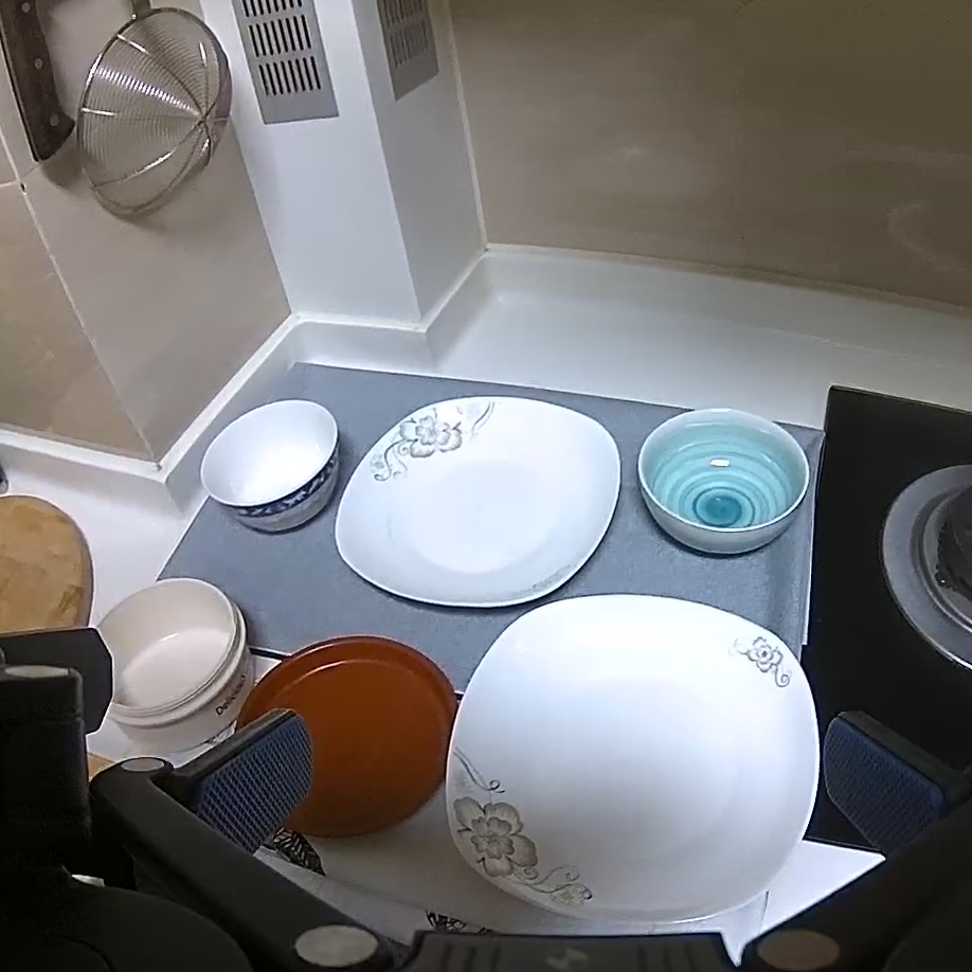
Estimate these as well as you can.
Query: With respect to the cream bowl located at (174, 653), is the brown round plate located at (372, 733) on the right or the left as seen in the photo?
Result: right
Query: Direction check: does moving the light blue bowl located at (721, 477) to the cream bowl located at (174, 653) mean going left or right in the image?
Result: left
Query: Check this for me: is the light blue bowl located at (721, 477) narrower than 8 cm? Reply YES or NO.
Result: NO
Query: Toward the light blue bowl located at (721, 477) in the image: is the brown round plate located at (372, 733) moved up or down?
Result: up
